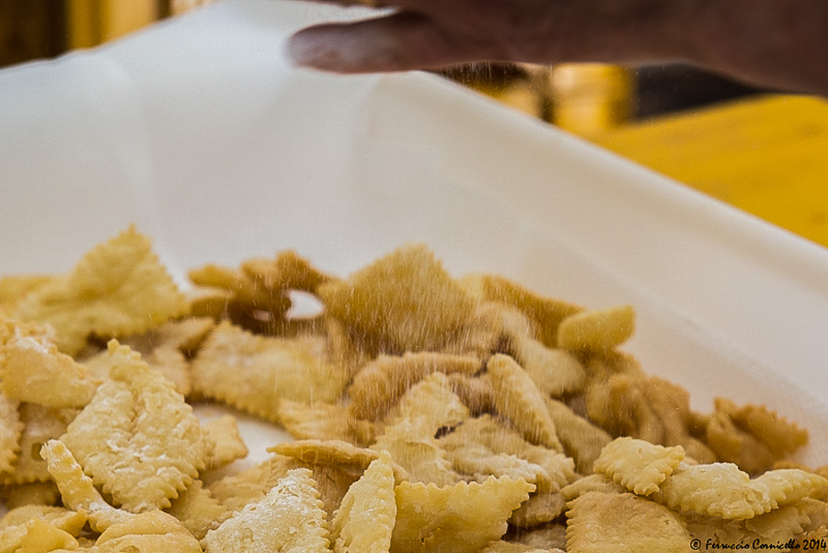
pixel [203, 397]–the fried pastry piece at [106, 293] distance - 54 mm
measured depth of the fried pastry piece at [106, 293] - 437 mm
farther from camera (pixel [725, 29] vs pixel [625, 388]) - pixel [625, 388]
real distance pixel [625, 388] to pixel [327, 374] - 97 mm
